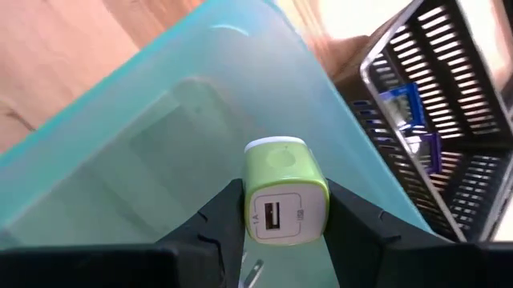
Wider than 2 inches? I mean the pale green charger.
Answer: Nope
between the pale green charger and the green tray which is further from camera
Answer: green tray
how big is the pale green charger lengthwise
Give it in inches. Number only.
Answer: 1.6
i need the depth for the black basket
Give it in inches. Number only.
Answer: 8.4
